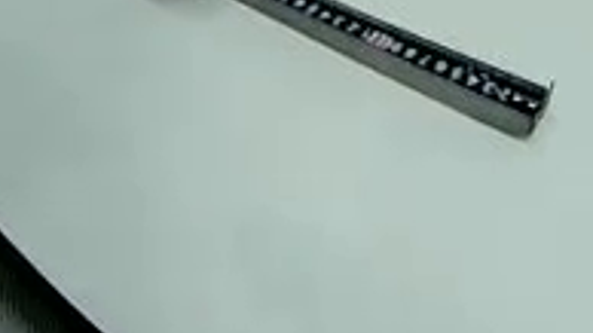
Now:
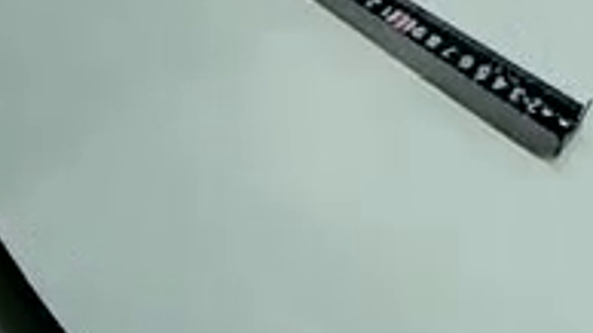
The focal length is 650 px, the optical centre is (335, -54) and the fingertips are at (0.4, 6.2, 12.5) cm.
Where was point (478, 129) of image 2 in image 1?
[458, 123]
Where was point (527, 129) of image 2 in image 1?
[502, 116]
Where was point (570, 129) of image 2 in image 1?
[538, 110]
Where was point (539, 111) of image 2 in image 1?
[510, 98]
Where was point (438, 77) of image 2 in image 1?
[418, 83]
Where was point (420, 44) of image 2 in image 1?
[399, 57]
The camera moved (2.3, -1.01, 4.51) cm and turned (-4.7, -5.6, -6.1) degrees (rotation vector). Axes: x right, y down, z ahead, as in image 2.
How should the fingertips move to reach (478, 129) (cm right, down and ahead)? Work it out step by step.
Same point in image 1: (458, 123)
Lens distortion: small
Corrected for the turn = (458, 123) rotated by (4.7, 5.6, 6.1) degrees = (505, 86)
Parallax in y = 86 - 129 = -43 px
Pixels from centre = 86 - (-54) = 140 px
Depth = (focal length * move down - pixels from centre * move ahead) / parallax = (650 * (-1.01) - 140 * 4.51) / (-43) = (-656.5 - 631.4) / (-43) = -1287.9 / (-43) = 30.0 cm
Right of the camera ≈ 6.9 cm
Down from the camera ≈ 8.9 cm
Offset = (right, down, depth) - fingertips = (6.9, 8.9, 30.0) - (0.4, 6.2, 12.5) = (6.5, 2.7, 17.5) cm
Would the fingertips close on that exact spot? no
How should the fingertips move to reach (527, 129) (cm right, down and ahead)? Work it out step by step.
Same point in image 1: (502, 116)
Lens distortion: large, but it mostly cancels out here
Corrected for the turn = (502, 116) rotated by (4.7, 5.6, 6.1) degrees = (551, 84)
Parallax in y = 84 - 129 = -45 px
Pixels from centre = 84 - (-54) = 138 px
Depth = (focal length * move down - pixels from centre * move ahead) / parallax = (650 * (-1.01) - 138 * 4.51) / (-45) = (-656.5 - 622.38) / (-45) = -1278.88 / (-45) = 28.4 cm
Right of the camera ≈ 8.9 cm
Down from the camera ≈ 8.5 cm
Offset = (right, down, depth) - fingertips = (8.9, 8.5, 28.4) - (0.4, 6.2, 12.5) = (8.5, 2.3, 15.9) cm
Would the fingertips close on that exact spot? no
